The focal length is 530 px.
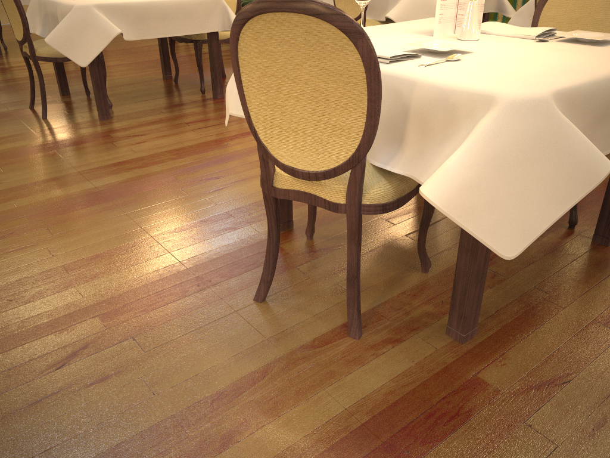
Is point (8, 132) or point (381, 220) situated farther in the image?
point (8, 132)

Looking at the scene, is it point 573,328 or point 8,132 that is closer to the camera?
point 573,328

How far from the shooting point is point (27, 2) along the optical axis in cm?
602

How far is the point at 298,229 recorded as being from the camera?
87.8 inches

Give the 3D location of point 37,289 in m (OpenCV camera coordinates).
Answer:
(-0.94, 0.21, 1.86)

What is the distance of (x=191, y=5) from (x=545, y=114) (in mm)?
3132

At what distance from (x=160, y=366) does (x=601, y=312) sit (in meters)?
1.39

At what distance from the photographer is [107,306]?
1.76 m

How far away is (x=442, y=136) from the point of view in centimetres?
134

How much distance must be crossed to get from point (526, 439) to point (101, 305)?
1.34 m

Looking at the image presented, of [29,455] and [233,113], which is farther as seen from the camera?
[233,113]

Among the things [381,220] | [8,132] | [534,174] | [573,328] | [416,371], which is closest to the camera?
[534,174]

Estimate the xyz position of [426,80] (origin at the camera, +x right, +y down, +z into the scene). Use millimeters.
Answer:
(312, -383, 1361)

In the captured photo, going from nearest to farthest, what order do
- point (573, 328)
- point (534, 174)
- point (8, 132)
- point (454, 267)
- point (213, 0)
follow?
point (534, 174)
point (573, 328)
point (454, 267)
point (8, 132)
point (213, 0)

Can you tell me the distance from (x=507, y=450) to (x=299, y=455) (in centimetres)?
49

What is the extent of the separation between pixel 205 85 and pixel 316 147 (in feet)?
11.4

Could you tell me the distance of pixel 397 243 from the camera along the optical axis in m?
2.12

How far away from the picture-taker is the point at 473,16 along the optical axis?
182 cm

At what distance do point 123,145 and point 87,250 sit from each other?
1.30 m

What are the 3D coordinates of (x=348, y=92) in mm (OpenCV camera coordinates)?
(107, -334, 1290)

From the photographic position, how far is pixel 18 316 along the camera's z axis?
5.65ft

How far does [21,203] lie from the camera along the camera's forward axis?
8.20 ft

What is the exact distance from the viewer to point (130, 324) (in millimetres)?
1679
